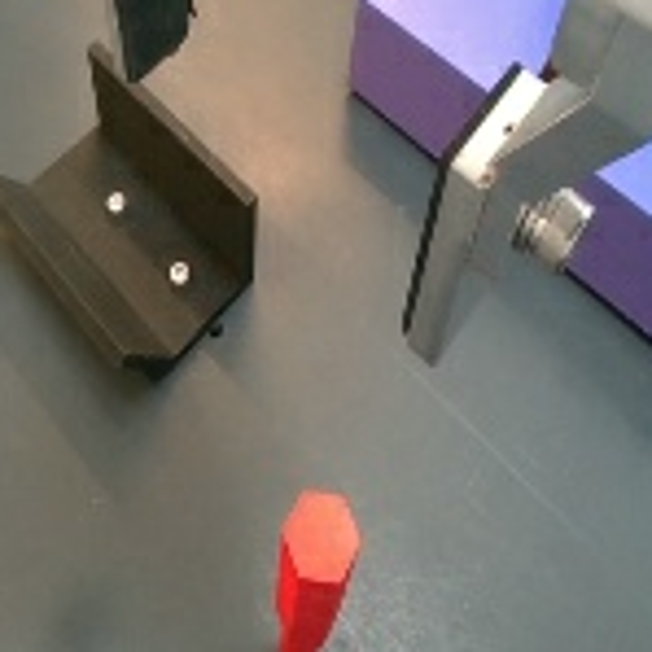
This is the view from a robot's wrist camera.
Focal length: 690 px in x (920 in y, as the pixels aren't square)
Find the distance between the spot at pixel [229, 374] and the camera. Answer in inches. The depth is 13.2 inches.
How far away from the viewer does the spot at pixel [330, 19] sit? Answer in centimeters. Roughly 45.5 centimeters from the viewpoint.
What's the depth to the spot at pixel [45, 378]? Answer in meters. About 0.322 meters.
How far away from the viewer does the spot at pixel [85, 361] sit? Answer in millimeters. Around 328 millimeters.
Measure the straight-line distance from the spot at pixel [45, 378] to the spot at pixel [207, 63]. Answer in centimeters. It's about 18.9 centimeters.
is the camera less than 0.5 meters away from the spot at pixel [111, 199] Yes
